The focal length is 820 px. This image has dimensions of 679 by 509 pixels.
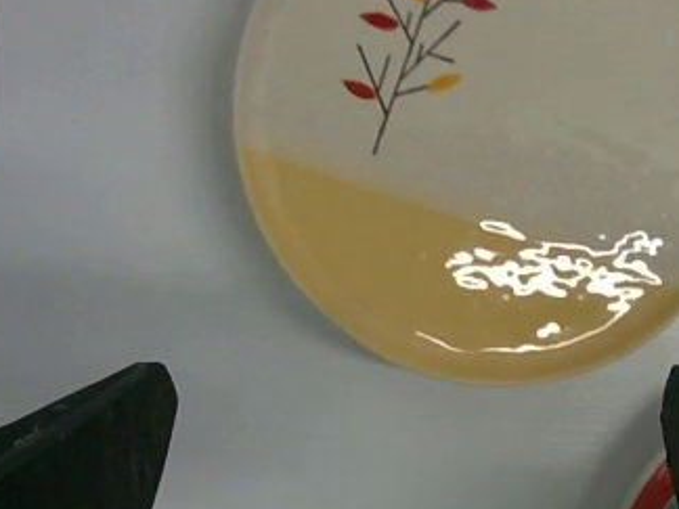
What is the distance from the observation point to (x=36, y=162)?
34.7 centimetres

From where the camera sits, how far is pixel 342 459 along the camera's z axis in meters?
0.34

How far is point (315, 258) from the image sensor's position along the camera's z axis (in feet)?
1.04

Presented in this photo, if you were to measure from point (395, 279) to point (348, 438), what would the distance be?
0.07 m

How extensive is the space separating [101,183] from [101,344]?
65 millimetres

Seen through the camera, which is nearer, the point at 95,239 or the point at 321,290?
the point at 321,290

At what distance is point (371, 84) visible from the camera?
327mm

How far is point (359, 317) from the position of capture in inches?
12.24

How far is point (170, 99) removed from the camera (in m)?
0.35

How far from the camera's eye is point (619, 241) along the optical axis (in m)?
0.33

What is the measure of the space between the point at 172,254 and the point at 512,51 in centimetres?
16.1

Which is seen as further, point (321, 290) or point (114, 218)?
point (114, 218)

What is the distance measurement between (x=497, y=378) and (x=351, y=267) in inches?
2.80

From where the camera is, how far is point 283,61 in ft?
1.07

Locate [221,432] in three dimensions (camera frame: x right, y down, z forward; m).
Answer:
(-0.048, 0.074, 0.346)

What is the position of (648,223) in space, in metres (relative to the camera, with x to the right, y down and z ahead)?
(0.128, -0.013, 0.328)

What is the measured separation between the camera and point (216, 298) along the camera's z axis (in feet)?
1.13

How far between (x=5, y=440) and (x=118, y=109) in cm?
25.5

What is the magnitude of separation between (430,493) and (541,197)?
134 millimetres

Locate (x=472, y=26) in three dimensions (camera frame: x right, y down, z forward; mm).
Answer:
(54, -92, 329)

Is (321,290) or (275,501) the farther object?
(275,501)
